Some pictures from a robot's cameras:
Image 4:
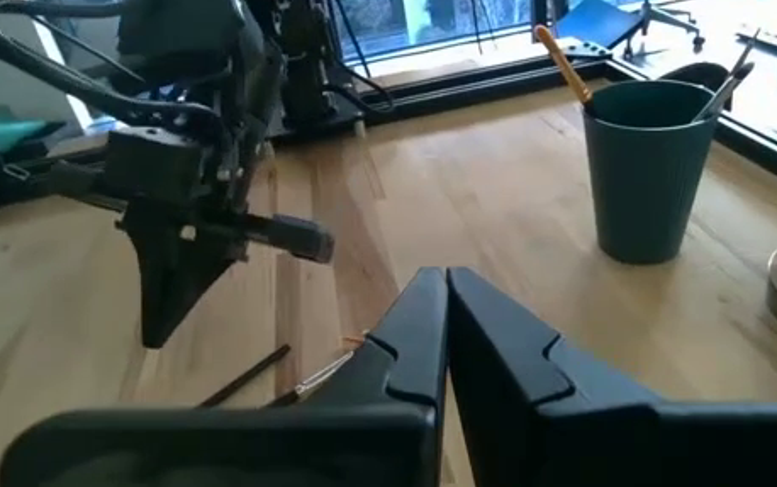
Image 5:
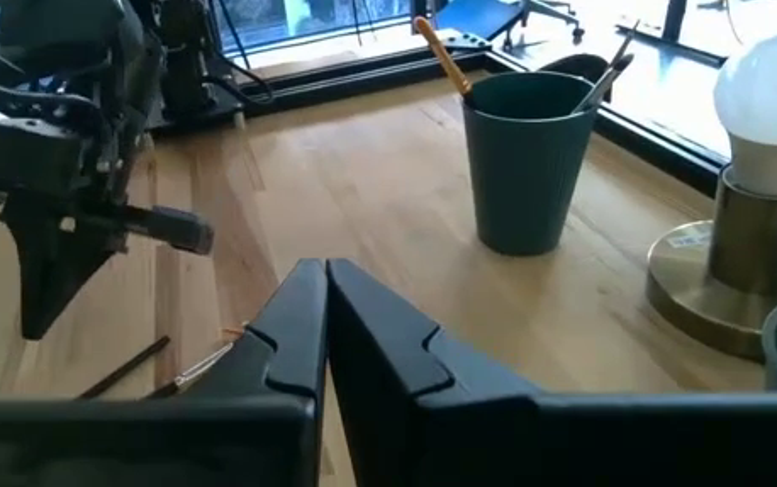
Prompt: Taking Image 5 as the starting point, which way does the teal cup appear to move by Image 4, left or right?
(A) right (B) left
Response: (A)

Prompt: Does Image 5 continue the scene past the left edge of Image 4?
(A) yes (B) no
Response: (B)

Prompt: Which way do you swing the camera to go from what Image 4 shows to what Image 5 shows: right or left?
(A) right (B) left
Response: (A)

